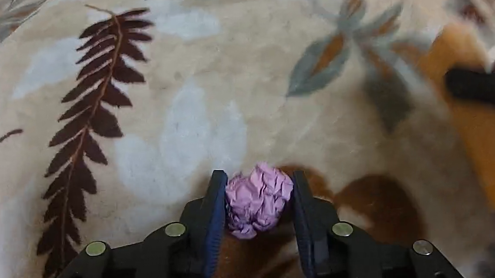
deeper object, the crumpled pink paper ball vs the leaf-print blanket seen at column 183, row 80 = leaf-print blanket
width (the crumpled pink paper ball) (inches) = 1.0
